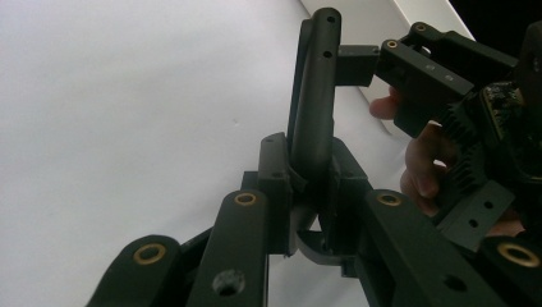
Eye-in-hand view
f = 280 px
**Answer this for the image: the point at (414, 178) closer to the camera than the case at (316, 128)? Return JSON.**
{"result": false}

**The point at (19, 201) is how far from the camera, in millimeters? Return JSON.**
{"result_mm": 178}

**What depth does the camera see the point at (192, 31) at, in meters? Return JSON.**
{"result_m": 0.27}

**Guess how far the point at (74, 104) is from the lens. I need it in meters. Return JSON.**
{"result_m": 0.21}

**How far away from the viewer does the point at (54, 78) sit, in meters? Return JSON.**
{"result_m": 0.21}

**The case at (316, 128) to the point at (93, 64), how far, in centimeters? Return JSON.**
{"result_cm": 21}

